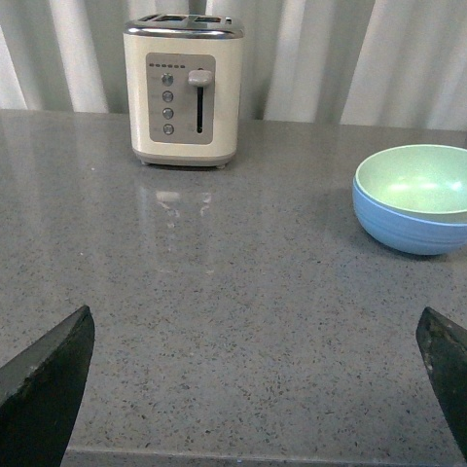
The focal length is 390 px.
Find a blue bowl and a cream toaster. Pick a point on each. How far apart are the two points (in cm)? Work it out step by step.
Blue bowl: pixel (403, 233), depth ≈ 35.2 cm
Cream toaster: pixel (182, 57), depth ≈ 45.6 cm
Gap in the image plane ≈ 29.6 cm
Depth gap = 45.6 − 35.2 = 10.4 cm
Distance = √(gap in the image plane² + depth gap²) = √(29.6² + 10.4²) = 31.4 cm
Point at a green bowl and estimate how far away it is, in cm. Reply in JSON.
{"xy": [431, 182], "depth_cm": 43.0}
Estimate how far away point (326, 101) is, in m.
0.778
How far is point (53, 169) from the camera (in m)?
0.548
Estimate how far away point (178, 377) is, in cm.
25.5
